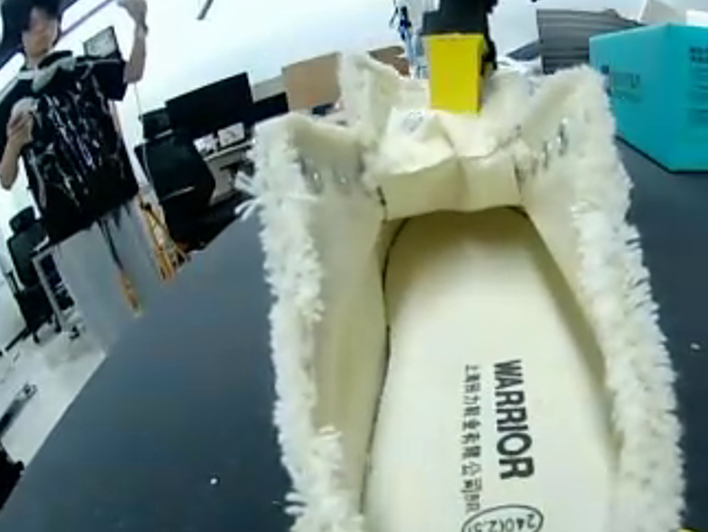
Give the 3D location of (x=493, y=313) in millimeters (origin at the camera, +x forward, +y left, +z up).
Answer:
(142, -44, -15)

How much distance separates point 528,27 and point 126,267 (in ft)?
8.603

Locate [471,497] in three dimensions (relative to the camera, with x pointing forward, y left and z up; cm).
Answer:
(8.5, -2.3, -4.8)

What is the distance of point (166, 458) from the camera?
17.5cm

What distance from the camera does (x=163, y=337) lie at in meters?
0.294

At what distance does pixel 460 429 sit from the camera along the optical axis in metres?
0.105

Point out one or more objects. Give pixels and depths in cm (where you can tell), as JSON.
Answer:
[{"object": "insole", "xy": [500, 460], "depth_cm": 9.2}, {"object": "fluffy tongue", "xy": [449, 161]}]

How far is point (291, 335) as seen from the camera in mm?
91

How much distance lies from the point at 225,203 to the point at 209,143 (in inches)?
26.16

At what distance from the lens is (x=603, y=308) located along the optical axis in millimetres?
75

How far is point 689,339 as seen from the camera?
14.3 cm

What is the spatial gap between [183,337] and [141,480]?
122 millimetres

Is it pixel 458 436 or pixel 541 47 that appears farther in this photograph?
pixel 541 47

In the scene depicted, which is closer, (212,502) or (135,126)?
(212,502)

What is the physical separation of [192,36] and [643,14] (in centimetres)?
301.6

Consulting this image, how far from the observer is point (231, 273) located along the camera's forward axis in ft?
1.195

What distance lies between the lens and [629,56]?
1.347 feet

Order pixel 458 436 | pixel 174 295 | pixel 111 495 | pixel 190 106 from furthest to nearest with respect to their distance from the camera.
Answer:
pixel 190 106, pixel 174 295, pixel 111 495, pixel 458 436
